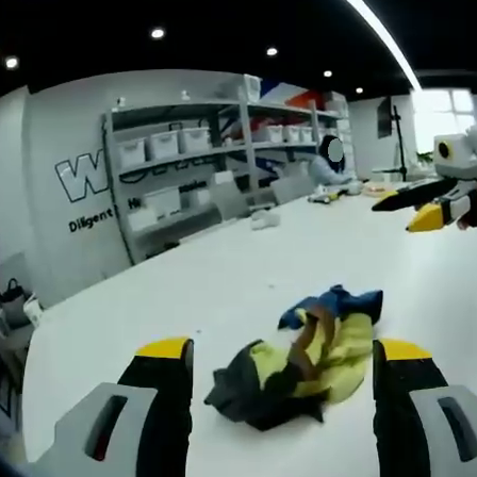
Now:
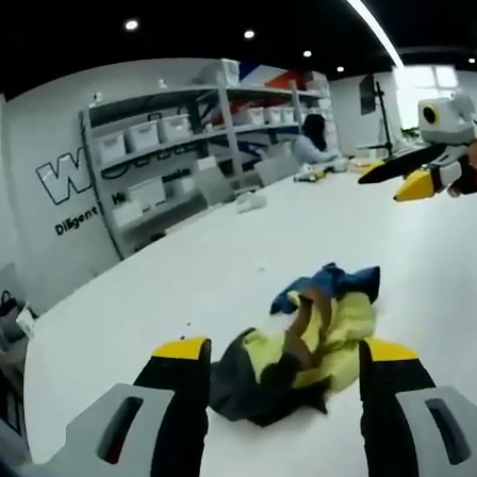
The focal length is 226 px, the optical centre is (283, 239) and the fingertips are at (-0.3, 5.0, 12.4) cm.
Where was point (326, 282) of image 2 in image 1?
[331, 302]
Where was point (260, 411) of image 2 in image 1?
[262, 415]
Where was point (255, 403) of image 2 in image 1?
[257, 407]
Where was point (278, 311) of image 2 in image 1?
[285, 326]
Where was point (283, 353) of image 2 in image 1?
[288, 363]
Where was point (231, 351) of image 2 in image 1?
[238, 360]
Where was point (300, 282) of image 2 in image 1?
[308, 301]
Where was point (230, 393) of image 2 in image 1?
[234, 397]
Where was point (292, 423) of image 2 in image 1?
[290, 429]
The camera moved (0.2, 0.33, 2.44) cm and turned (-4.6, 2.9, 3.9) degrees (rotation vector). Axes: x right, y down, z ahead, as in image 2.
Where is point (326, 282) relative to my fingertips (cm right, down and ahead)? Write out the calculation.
Same point in image 1: (331, 302)
Lens distortion: small
Corrected for the turn = (331, 302) rotated by (4.6, -2.9, -3.9) degrees = (322, 279)
Disparity in x = 322 - 326 = -4 px, too small to triangulate
Depth ~ 29.2 cm
Right of the camera ~ 5.7 cm
Down from the camera ~ 5.8 cm
From the fingertips = (right, down, depth) - fingertips = (5.7, 5.8, 29.2) - (-0.3, 5.0, 12.4) = (6.0, 0.8, 16.8) cm
Between the fingers? no
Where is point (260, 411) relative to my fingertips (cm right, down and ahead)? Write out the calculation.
Same point in image 1: (262, 415)
Lens distortion: too large to triangulate
Depth ~ 17.2 cm
Right of the camera ~ -2.2 cm
Down from the camera ~ 16.8 cm
From the fingertips = (right, down, depth) - fingertips = (-2.2, 16.8, 17.2) - (-0.3, 5.0, 12.4) = (-1.9, 11.8, 4.8) cm
Between the fingers? no
